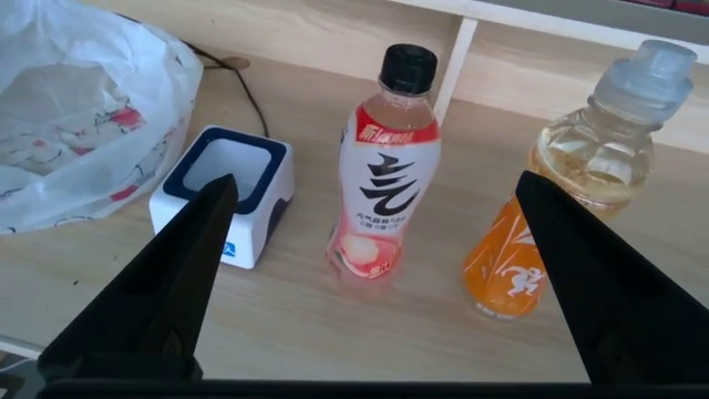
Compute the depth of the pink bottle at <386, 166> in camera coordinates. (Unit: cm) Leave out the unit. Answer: 21.4
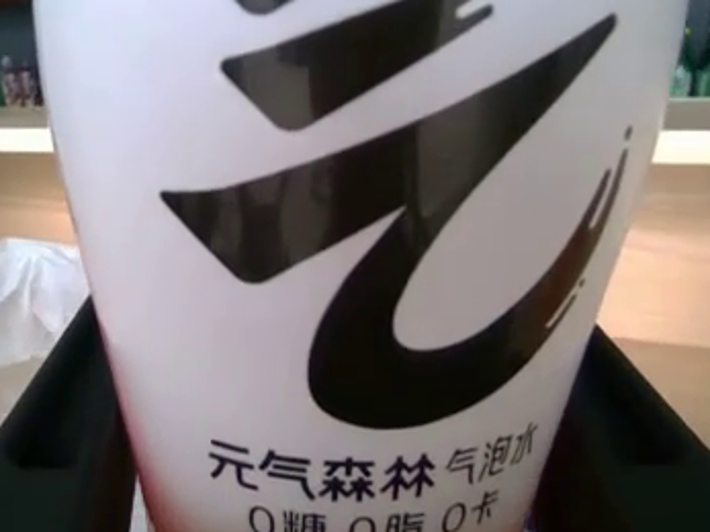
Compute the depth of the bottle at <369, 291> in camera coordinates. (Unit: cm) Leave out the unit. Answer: 6.1
